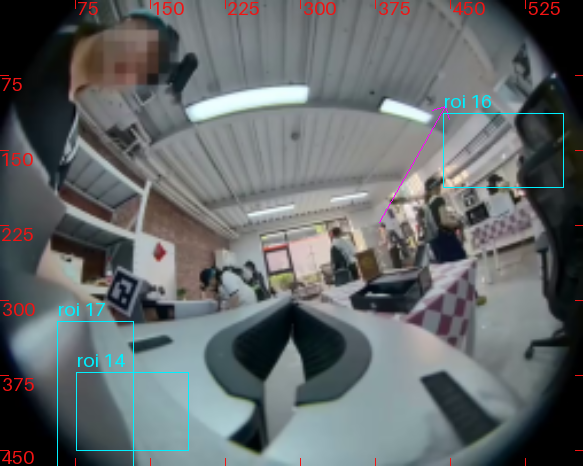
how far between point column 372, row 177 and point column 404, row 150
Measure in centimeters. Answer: Point column 372, row 177 and point column 404, row 150 sit about 117 cm from each other.
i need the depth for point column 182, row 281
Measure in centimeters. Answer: The distance from the camera to point column 182, row 281 is 199 cm.
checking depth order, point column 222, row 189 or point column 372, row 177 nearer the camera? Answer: Of point column 222, row 189 and point column 372, row 177, the shallower in depth is point column 222, row 189.
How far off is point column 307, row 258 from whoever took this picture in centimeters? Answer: From the look of it, point column 307, row 258 is 442 cm from the camera.
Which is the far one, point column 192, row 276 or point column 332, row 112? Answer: Of point column 192, row 276 and point column 332, row 112, the one farther from the camera is point column 192, row 276.
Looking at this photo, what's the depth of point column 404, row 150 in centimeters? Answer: From where the picture was taken, point column 404, row 150 is about 250 cm away.
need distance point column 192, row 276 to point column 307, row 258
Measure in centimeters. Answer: A straight line from point column 192, row 276 to point column 307, row 258 would be 326 cm long.
